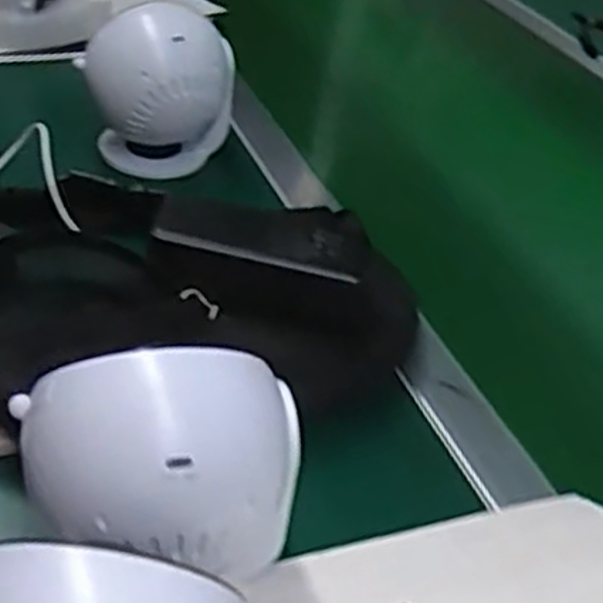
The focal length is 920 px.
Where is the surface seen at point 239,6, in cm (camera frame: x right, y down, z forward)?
(-10.9, -52.3, 157.7)

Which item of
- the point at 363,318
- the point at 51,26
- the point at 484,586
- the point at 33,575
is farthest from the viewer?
the point at 51,26

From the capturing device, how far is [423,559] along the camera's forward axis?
0.45m

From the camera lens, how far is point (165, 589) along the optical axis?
0.916 ft

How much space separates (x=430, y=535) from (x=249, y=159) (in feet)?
1.20

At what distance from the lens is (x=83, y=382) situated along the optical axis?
1.138ft

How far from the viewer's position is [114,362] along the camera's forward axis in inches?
13.66

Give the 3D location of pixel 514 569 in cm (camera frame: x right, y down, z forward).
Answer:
(9.7, 12.2, 45.7)

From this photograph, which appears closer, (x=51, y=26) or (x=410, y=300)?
(x=410, y=300)

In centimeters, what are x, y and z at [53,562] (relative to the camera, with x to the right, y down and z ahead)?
(-7.3, 7.6, 27.5)

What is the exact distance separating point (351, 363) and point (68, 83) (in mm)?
418

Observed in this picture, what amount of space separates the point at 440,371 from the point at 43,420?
279mm

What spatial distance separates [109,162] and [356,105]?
975 millimetres

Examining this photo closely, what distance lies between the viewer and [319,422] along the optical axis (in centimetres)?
49.5

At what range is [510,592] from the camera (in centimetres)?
44.7

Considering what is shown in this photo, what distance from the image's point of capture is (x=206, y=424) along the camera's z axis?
341 millimetres

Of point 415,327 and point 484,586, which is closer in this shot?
point 484,586

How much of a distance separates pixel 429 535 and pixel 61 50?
573 mm

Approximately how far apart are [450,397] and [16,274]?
10.25 inches

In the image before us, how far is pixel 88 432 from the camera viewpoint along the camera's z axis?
33.9 cm

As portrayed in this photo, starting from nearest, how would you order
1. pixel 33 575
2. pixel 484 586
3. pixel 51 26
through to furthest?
pixel 33 575
pixel 484 586
pixel 51 26

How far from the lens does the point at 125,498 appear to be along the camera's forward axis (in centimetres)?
33.2

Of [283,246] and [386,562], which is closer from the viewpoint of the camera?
[386,562]
